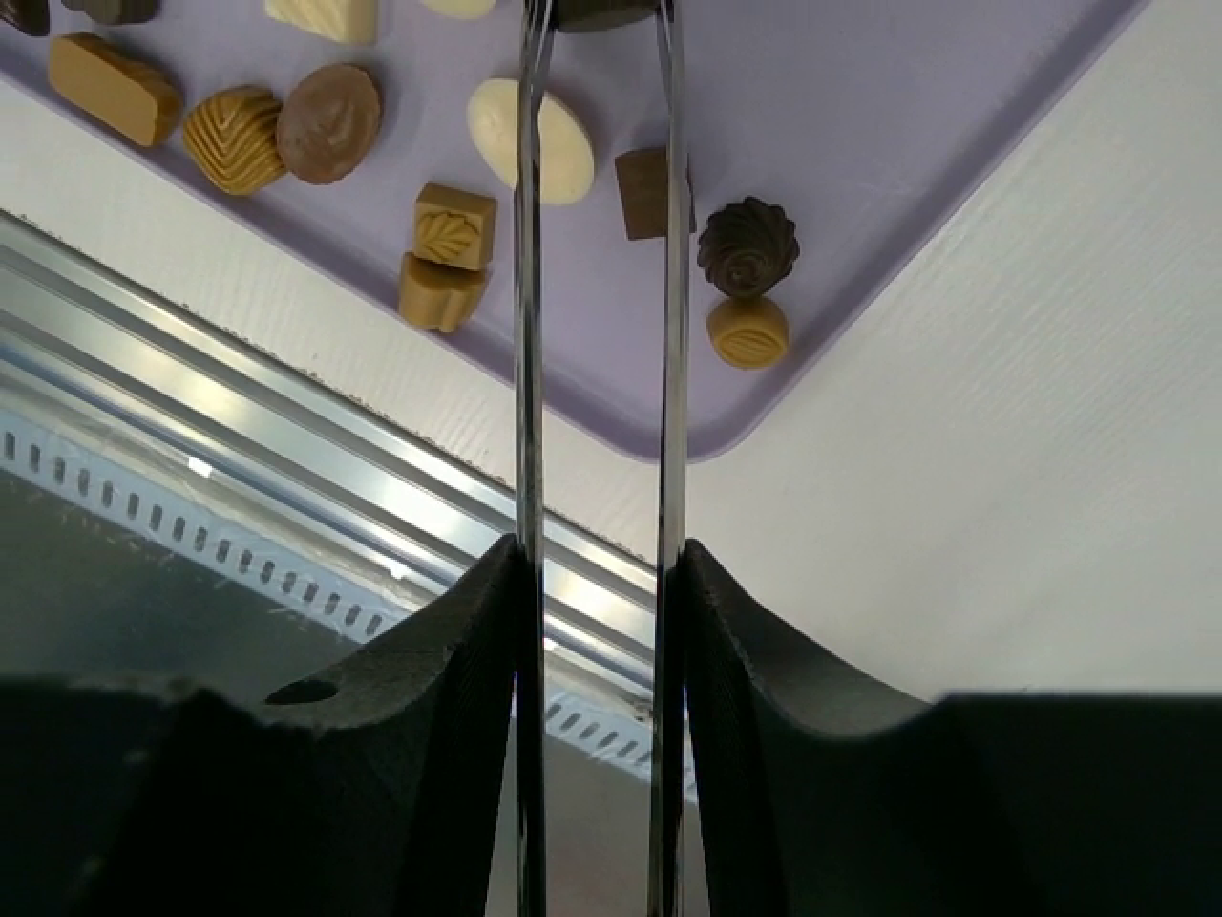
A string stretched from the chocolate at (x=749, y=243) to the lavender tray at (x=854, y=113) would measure 4.3 cm.
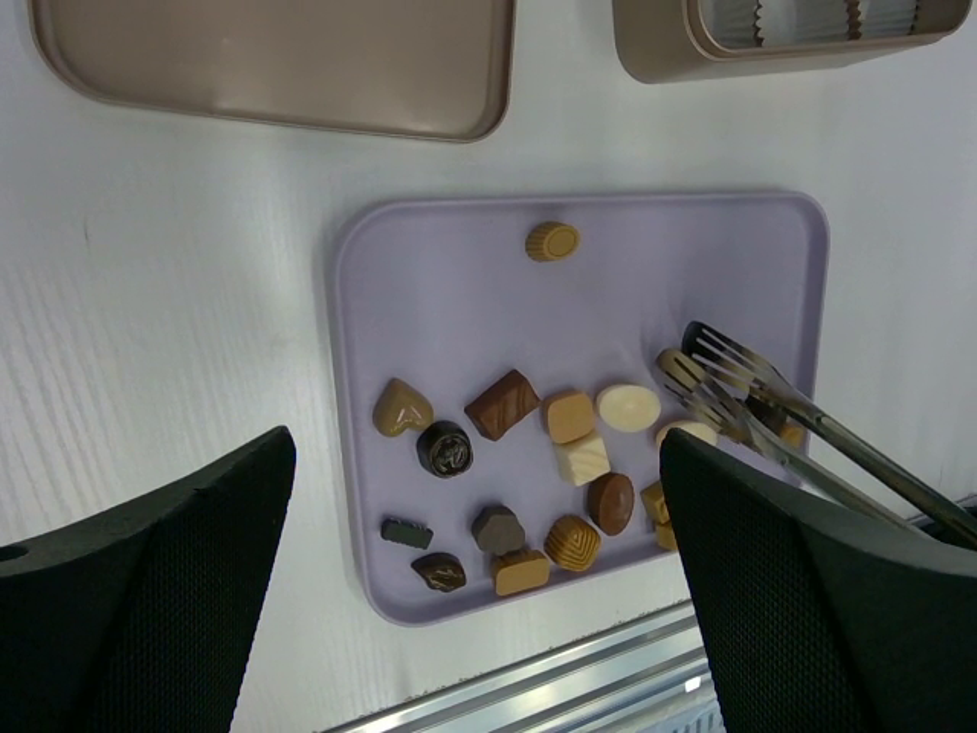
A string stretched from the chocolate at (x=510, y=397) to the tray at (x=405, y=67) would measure 16.2 cm.
